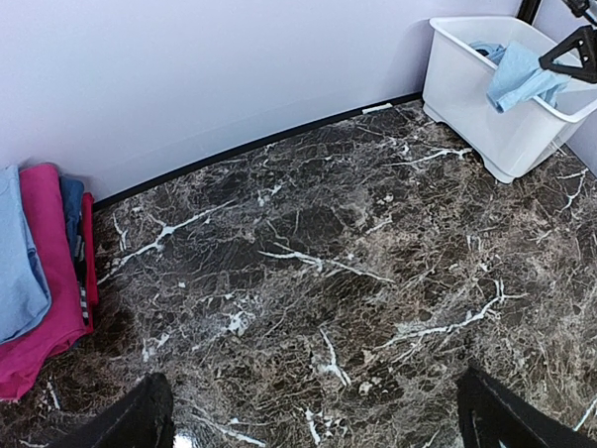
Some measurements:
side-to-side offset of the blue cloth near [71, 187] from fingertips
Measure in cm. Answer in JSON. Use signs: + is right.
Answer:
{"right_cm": -32.9}
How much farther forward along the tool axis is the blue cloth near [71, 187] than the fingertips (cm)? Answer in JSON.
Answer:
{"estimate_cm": 30.4}
